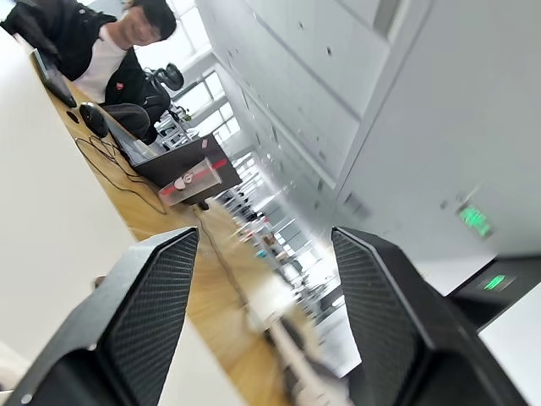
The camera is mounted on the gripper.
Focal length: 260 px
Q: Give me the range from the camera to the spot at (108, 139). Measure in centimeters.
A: 65.8
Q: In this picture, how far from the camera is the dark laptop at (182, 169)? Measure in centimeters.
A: 73.7
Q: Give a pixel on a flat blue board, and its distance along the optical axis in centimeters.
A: flat blue board not visible
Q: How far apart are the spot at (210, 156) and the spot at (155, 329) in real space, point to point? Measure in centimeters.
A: 70.6
